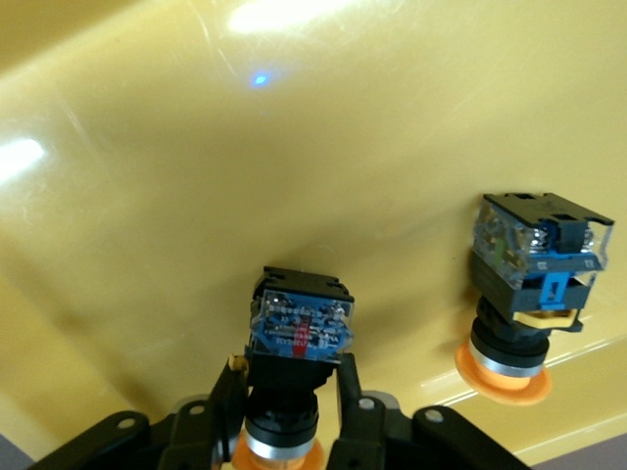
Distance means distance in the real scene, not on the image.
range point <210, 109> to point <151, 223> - 5 centimeters
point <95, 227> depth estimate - 14 centimeters
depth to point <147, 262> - 15 centimeters
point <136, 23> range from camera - 12 centimeters
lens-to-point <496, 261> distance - 14 centimeters
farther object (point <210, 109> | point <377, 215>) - point <377, 215>
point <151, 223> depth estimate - 14 centimeters
